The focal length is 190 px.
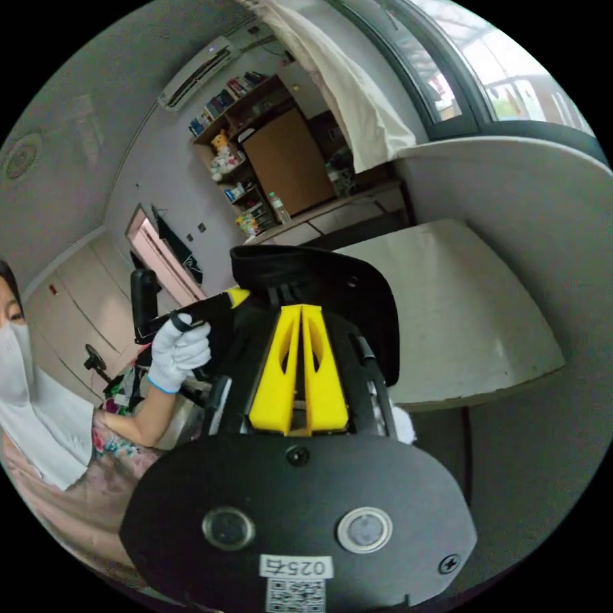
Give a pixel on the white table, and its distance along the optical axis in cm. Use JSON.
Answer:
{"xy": [463, 300], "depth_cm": 27.2}

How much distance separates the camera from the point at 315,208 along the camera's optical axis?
141.4cm

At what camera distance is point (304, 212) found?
4.900ft

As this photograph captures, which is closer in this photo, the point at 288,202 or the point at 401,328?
the point at 401,328

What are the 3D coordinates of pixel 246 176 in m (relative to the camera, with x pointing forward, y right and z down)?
(1.660, -0.615, -1.337)

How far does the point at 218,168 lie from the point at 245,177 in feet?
0.97

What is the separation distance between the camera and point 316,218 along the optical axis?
1346mm

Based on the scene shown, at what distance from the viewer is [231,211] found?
6.890 ft

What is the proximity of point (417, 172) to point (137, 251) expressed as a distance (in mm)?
4369

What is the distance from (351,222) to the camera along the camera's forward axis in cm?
130.1

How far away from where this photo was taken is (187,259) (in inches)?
105.96

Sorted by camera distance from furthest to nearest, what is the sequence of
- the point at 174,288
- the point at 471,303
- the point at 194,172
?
the point at 174,288
the point at 194,172
the point at 471,303

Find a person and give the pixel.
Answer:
(35, 395)

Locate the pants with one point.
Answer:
(328,274)

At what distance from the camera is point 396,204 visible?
1125mm

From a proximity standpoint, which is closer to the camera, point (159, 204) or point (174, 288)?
point (159, 204)

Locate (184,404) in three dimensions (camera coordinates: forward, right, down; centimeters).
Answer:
(103.2, -81.1, 64.8)

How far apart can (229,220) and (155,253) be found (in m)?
2.21

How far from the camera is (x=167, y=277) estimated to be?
10.985ft

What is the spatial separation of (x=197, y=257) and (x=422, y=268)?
314.0 centimetres
